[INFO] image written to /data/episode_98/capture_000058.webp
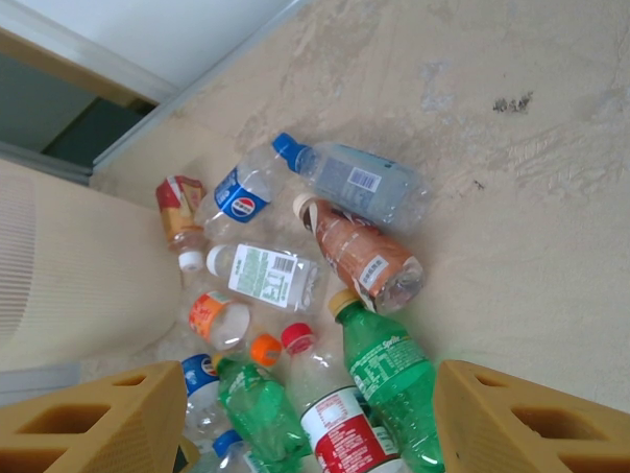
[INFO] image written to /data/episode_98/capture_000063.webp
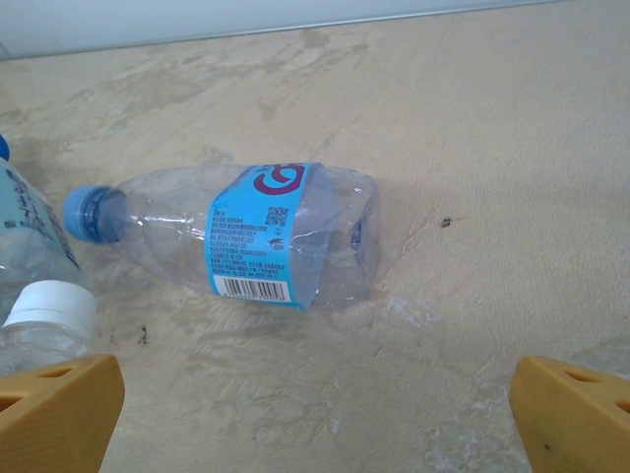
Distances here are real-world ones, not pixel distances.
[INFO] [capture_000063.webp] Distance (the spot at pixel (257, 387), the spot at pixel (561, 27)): 34.5 cm.
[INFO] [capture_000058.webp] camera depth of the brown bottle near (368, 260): 34.0 cm.
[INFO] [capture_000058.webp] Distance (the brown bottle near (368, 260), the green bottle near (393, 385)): 9.8 cm.
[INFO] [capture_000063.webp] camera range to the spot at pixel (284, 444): 14.8 cm.
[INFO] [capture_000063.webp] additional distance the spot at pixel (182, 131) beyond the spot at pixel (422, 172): 7.4 cm.
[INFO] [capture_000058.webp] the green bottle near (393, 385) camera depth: 31.3 cm.
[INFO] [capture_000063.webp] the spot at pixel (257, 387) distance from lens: 16.4 cm.
